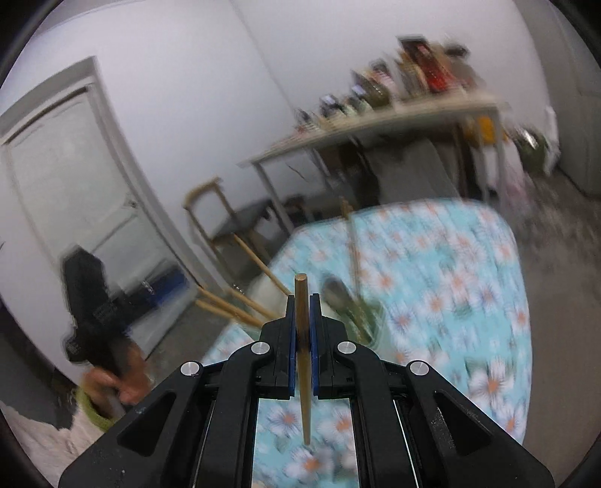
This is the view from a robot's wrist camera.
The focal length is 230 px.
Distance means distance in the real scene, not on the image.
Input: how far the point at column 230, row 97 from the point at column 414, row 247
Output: 1.90 m
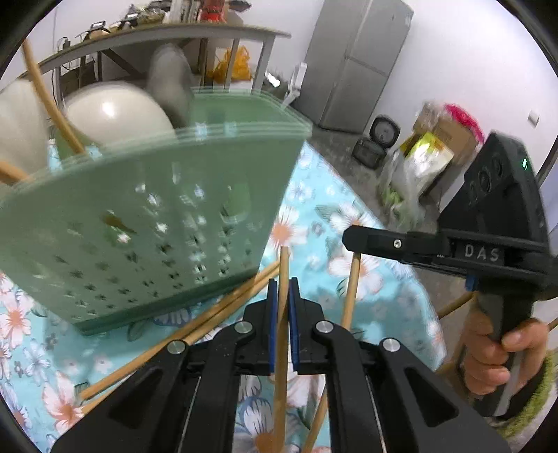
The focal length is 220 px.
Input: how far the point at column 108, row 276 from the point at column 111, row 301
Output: 0.03 m
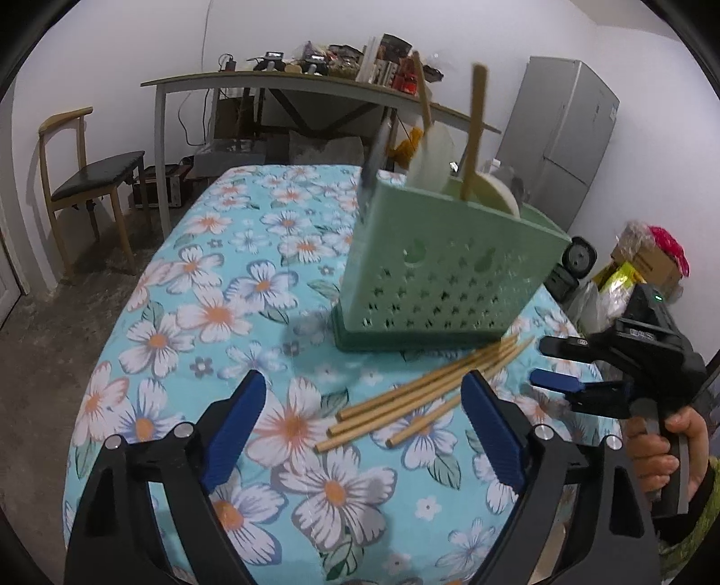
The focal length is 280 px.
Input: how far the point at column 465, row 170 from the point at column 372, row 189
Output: 0.06 m
